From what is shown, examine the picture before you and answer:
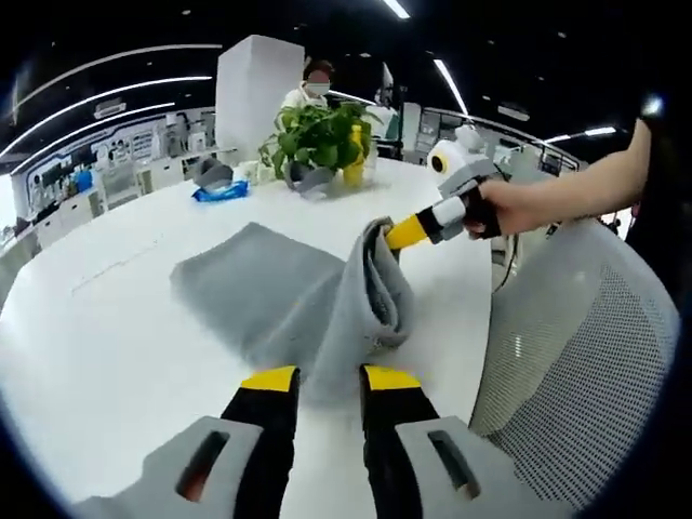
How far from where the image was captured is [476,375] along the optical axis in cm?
18.2

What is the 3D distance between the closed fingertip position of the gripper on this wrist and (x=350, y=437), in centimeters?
8.5

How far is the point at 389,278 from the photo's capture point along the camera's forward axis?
0.21 meters

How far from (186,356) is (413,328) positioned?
245 mm

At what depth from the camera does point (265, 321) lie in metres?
0.22

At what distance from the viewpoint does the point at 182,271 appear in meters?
0.27

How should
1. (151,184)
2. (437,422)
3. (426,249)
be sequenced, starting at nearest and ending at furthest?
(437,422), (426,249), (151,184)

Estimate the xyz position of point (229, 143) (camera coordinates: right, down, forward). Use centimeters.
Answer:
(-162.6, -181.2, 284.4)

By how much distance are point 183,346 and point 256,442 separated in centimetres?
20.2

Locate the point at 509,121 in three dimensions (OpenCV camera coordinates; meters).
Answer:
(4.229, -3.467, 3.560)

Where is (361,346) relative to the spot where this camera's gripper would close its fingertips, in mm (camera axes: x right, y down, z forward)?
(21, 14, 44)

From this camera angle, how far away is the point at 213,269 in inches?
11.00

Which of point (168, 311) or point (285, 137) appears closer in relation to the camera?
point (168, 311)

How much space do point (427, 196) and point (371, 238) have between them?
0.61 m

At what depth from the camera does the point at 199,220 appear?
0.46 meters

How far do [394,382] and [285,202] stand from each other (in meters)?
0.55

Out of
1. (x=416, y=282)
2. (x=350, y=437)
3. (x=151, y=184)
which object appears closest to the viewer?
(x=350, y=437)

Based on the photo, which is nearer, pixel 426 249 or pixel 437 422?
pixel 437 422

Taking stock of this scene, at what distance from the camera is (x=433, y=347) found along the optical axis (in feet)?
0.71

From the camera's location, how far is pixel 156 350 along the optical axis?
17.4 cm

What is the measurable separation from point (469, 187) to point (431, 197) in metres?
0.57

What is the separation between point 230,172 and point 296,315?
0.54 meters

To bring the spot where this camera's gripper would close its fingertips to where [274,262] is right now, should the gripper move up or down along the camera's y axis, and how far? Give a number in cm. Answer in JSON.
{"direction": "up", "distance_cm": 5.2}

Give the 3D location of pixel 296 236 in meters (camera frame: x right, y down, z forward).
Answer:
(-0.073, -0.048, 0.406)

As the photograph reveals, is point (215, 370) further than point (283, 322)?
No

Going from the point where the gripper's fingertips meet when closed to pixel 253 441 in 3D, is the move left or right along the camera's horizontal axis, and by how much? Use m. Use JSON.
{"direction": "left", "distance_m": 0.021}

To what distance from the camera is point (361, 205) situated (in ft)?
1.89
